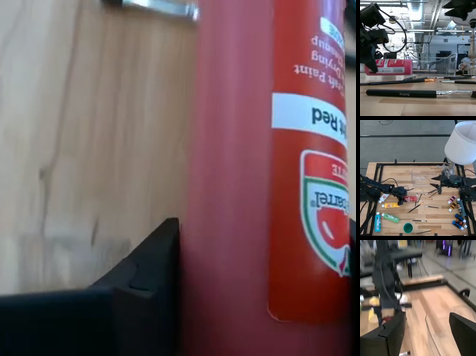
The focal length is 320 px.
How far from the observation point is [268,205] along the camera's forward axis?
0.069 meters

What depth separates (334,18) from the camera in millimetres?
83

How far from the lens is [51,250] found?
12.0 cm

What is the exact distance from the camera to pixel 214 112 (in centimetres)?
8.0

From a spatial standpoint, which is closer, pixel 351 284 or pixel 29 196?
pixel 351 284

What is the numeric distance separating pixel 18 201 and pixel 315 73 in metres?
0.109

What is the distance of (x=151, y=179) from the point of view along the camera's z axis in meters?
0.129

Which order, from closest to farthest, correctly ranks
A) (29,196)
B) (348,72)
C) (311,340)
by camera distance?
(311,340), (29,196), (348,72)

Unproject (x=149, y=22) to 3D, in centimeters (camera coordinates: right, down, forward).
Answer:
(-1.2, -7.0, 14.7)

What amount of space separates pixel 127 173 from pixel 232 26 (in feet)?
0.226

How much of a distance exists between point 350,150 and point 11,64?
0.486 feet

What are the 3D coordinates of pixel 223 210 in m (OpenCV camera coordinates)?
(0.011, 0.007, 0.073)

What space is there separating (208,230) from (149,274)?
0.017 meters

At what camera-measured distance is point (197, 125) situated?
8.4cm

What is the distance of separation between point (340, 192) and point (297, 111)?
2.2cm

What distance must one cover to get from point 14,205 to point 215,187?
8.4 centimetres

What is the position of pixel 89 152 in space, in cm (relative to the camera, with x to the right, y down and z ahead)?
(-3.4, -1.0, 13.0)

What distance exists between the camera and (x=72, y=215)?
0.406 feet

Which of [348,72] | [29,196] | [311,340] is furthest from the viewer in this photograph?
[348,72]

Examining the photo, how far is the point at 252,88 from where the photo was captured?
2.98 inches

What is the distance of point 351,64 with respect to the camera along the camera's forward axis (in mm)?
146

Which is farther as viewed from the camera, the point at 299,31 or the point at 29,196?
the point at 29,196
